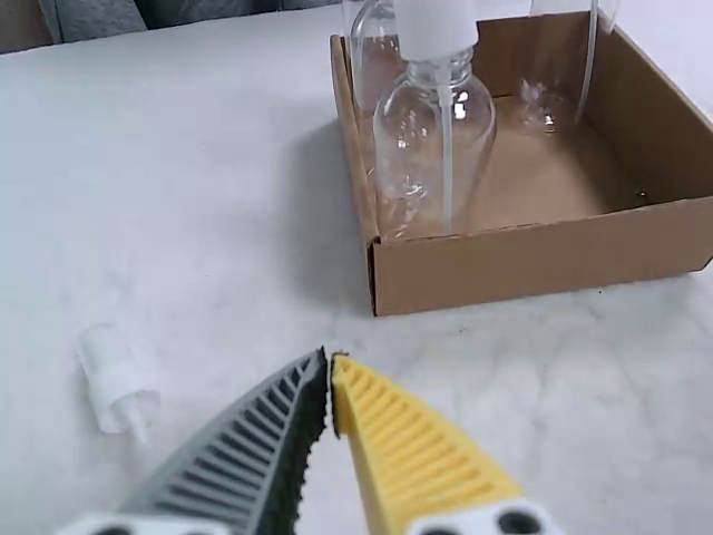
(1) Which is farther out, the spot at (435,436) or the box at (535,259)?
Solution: box at (535,259)
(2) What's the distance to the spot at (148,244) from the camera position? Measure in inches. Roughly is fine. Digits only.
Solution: 10
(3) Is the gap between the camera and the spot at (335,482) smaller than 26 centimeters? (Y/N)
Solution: Y.
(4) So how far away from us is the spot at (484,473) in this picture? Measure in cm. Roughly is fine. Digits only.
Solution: 9
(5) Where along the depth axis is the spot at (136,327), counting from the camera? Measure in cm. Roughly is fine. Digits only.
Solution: 22
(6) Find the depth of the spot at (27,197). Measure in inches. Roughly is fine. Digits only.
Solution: 11
